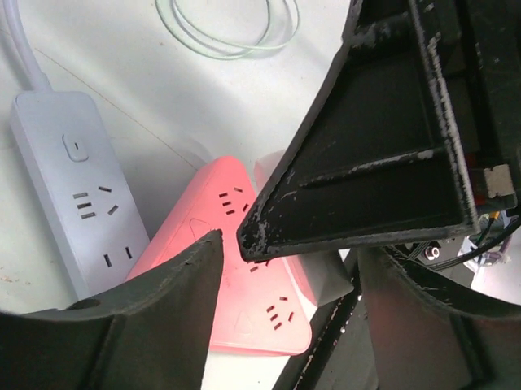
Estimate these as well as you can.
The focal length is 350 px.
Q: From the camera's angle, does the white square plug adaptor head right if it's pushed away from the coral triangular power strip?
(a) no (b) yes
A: a
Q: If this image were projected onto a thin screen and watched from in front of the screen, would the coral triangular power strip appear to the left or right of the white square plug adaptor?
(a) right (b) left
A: a
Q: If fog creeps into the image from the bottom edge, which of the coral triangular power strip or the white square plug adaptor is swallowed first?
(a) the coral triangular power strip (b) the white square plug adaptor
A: a
